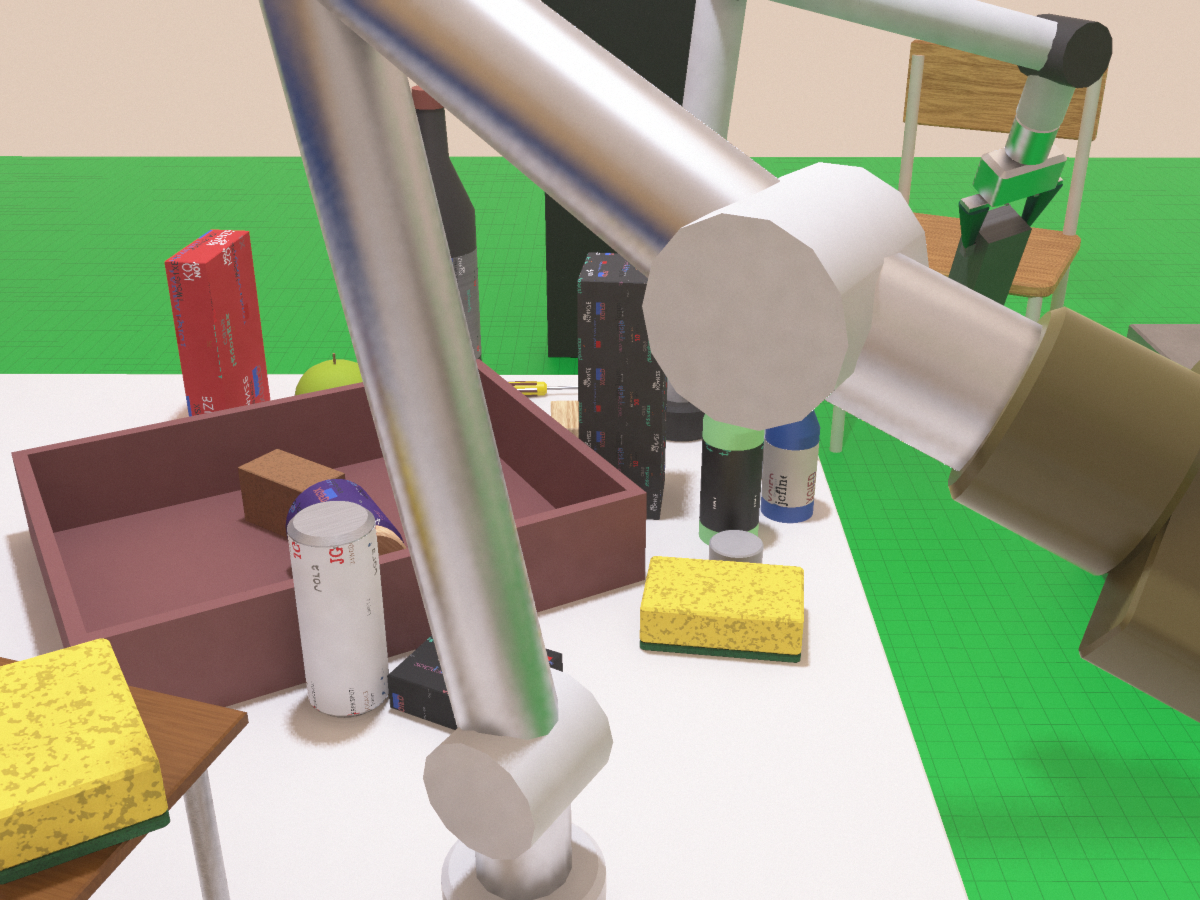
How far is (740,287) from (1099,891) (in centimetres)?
159.2

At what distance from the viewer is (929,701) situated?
203.9 cm

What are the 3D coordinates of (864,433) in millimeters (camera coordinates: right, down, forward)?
(621, -39, 2949)

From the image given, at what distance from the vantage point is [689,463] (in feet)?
3.712

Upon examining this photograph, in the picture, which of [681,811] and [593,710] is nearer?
[593,710]

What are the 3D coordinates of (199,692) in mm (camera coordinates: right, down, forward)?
(-256, 155, 803)

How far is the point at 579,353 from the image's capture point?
0.980 meters

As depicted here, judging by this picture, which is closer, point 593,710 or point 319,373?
point 593,710

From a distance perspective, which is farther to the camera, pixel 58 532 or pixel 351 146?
pixel 58 532

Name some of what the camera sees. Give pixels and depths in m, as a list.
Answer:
- can [339, 607]: 0.765 m
- bottle [790, 470]: 1.012 m

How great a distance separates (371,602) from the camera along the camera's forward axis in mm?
778

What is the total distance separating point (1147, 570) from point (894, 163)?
17.368 ft

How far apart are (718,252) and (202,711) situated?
356mm

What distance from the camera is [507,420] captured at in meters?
1.101

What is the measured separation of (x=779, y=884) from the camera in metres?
0.678

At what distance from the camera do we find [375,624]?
0.788 m

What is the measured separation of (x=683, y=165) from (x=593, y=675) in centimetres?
52.5

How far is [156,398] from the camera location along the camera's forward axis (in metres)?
1.262
